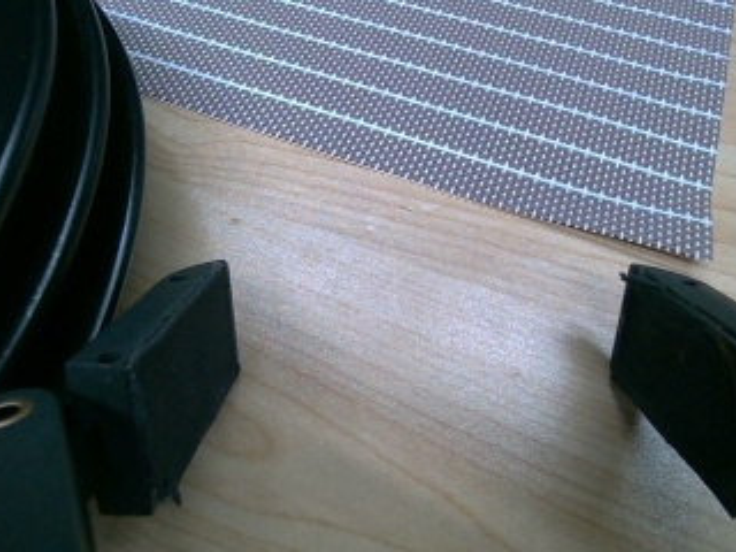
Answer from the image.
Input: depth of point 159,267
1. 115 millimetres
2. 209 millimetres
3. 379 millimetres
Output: 1.
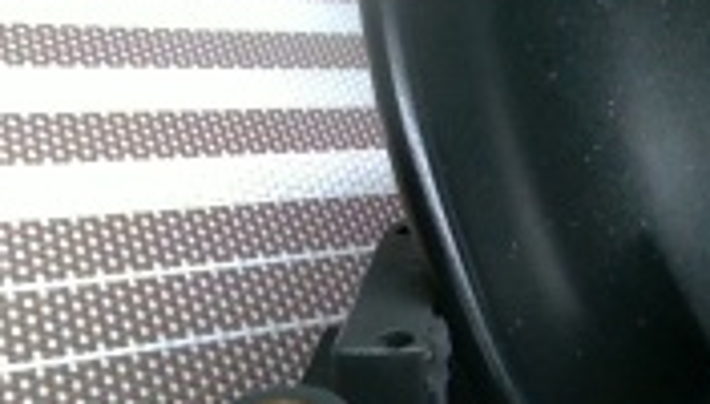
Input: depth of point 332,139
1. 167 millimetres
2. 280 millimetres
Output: 1.
